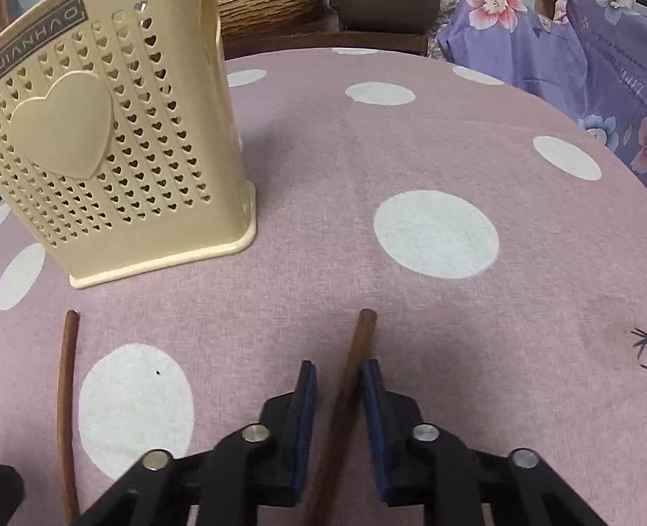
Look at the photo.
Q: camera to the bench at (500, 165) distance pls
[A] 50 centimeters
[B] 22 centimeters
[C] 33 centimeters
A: [B] 22 centimeters
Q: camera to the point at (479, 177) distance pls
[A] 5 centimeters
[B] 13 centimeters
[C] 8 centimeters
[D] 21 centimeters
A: [D] 21 centimeters
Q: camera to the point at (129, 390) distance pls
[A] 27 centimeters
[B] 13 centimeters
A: [B] 13 centimeters
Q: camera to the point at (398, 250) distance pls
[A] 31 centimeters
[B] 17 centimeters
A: [B] 17 centimeters
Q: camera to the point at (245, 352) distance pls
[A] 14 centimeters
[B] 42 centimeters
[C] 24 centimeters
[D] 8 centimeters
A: [A] 14 centimeters
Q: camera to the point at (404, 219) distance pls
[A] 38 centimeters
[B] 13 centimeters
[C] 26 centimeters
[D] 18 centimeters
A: [D] 18 centimeters
